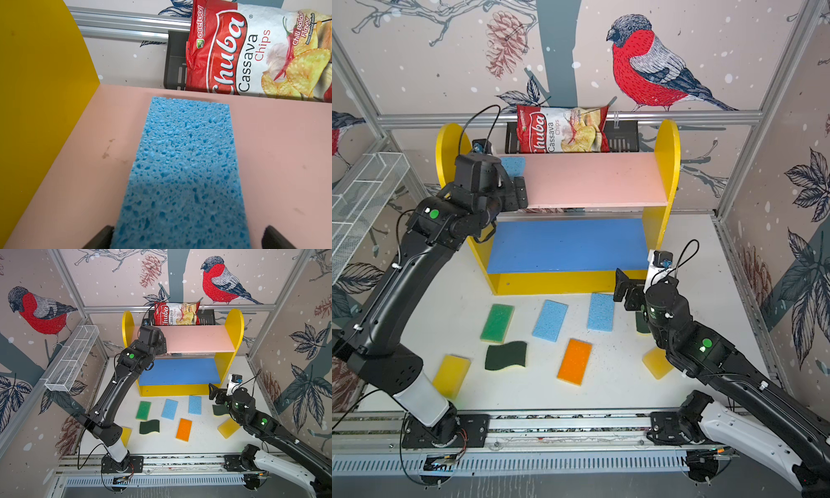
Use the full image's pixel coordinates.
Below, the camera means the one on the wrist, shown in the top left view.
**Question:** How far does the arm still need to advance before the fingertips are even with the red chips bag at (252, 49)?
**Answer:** 0.235 m forward.

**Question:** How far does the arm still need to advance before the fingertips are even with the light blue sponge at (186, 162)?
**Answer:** 0.036 m forward.

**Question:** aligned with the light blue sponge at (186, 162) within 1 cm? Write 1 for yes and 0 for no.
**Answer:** 0

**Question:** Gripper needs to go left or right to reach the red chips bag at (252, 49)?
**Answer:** Easy: right.

